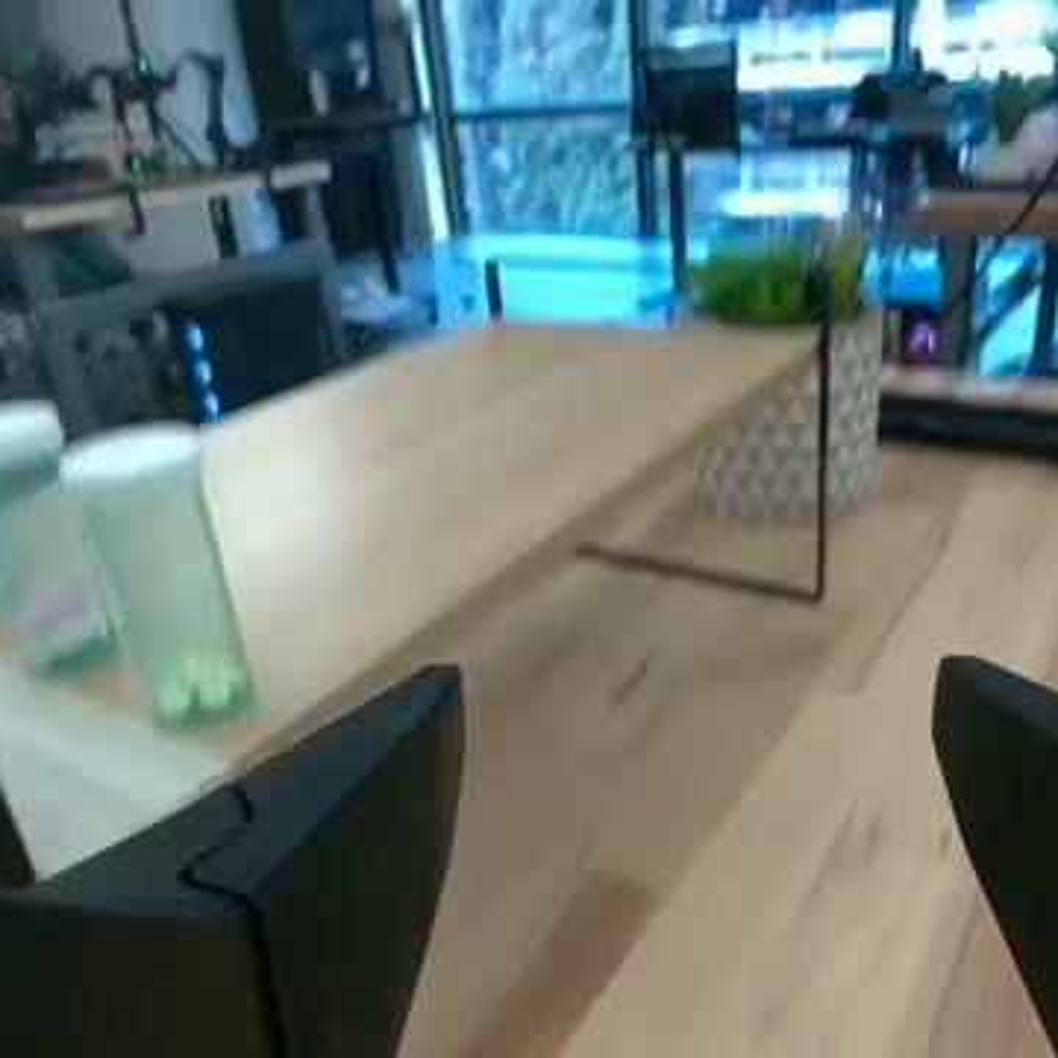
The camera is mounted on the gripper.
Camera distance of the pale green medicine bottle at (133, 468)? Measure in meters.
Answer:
about 0.190 meters
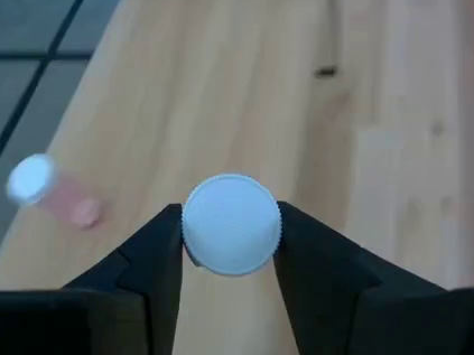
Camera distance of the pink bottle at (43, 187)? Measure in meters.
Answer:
about 0.195 meters
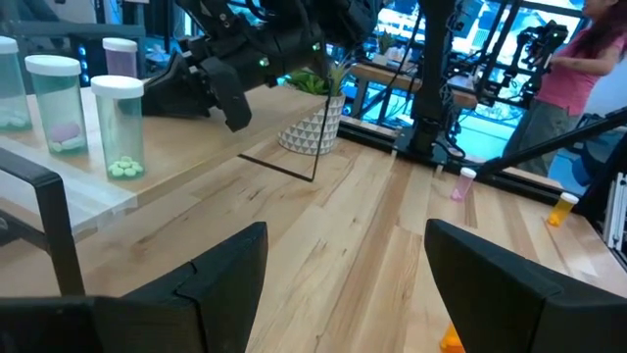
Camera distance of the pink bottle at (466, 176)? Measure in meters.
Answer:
about 0.596 meters
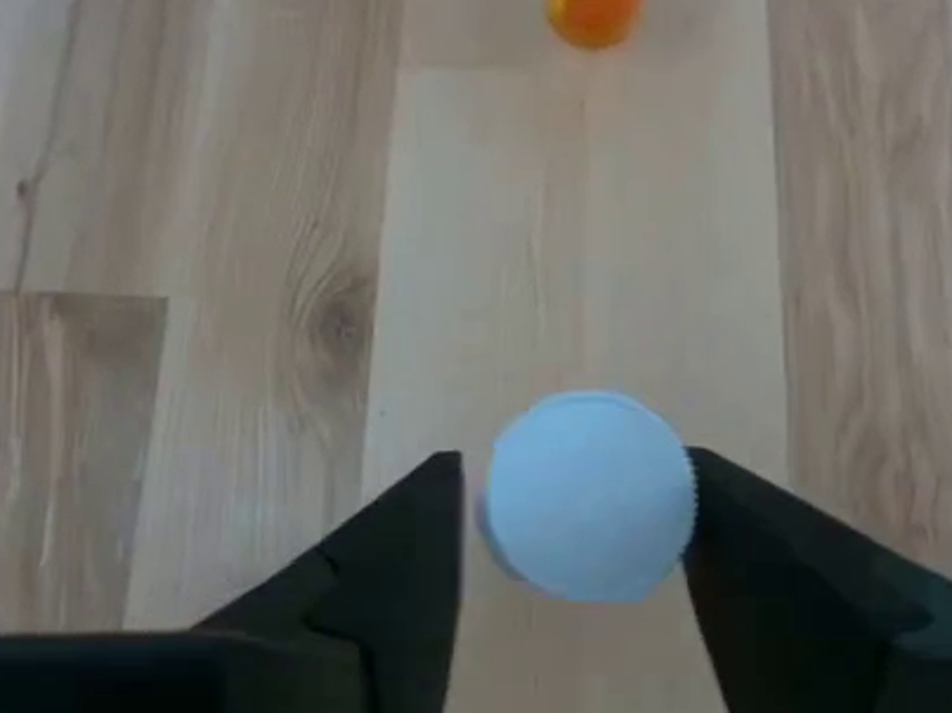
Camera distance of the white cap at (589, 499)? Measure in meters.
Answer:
about 0.094 meters
